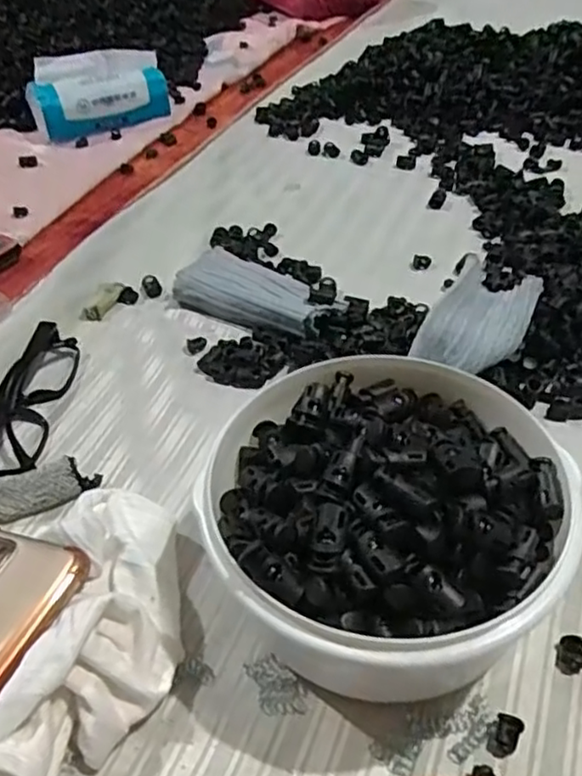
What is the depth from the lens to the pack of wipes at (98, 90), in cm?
80.8
